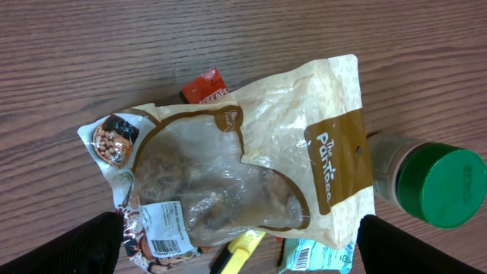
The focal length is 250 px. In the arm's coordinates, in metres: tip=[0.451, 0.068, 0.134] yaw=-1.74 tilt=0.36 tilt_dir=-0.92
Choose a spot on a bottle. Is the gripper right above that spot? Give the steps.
Bottle: pixel (430, 174)
Going straight down, the gripper lands at: (210, 161)
Gap right in the image ~ 0.160 m
Gap up in the image ~ -0.008 m
Image right, in the arm's axes = (cos(yaw), sin(yaw)) = (cos(-1.74), sin(-1.74)) = (-0.168, -0.986)
Image up, in the arm's axes = (-sin(yaw), cos(yaw)) = (0.986, -0.168)
Move = gap right * image right + gap up * image up = 0.160 * (-0.168, -0.986) + (-0.008) * (0.986, -0.168) = (-0.035, -0.156) m
Goal = tip + move = (0.451, 0.068) + (-0.035, -0.156) = (0.416, -0.088) m
Length of the move = sqrt((-0.035)**2 + (-0.156)**2) = 0.160 m
Lined up (within 0.02 m)? 0.160 >= 0.02, so no
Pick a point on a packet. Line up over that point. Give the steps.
Packet: pixel (237, 164)
Going straight down, the gripper lands at: (210, 161)
Gap right in the image ~ 0.020 m
Gap up in the image ~ -0.002 m
Image right, in the arm's axes = (cos(yaw), sin(yaw)) = (cos(-1.74), sin(-1.74)) = (-0.168, -0.986)
Image up, in the arm's axes = (-sin(yaw), cos(yaw)) = (0.986, -0.168)
Move = gap right * image right + gap up * image up = 0.020 * (-0.168, -0.986) + (-0.002) * (0.986, -0.168) = (-0.005, -0.019) m
Goal = tip + move = (0.451, 0.068) + (-0.005, -0.019) = (0.446, 0.049) m
Length of the move = sqrt((-0.005)**2 + (-0.019)**2) = 0.01965 m
Lined up before moving (within 0.02 m)? 0.01965 < 0.02, so yes
